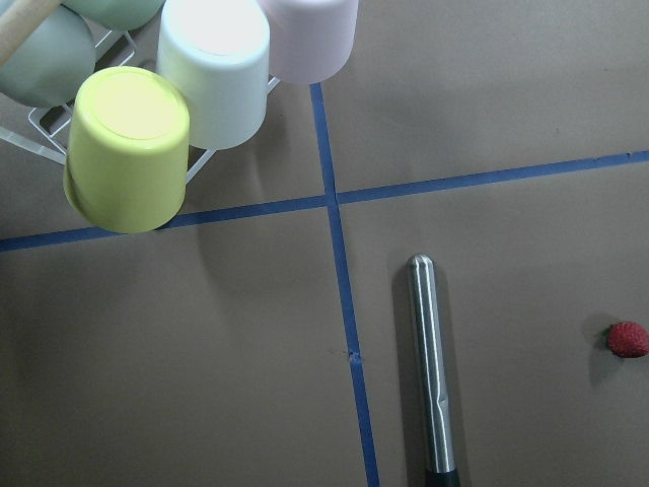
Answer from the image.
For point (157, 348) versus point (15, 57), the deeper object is point (157, 348).
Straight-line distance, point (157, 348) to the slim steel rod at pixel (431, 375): 224 mm.
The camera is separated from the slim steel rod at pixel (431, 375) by 377 mm.
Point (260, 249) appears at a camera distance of 396 mm.
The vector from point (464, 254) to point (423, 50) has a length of 180 mm.
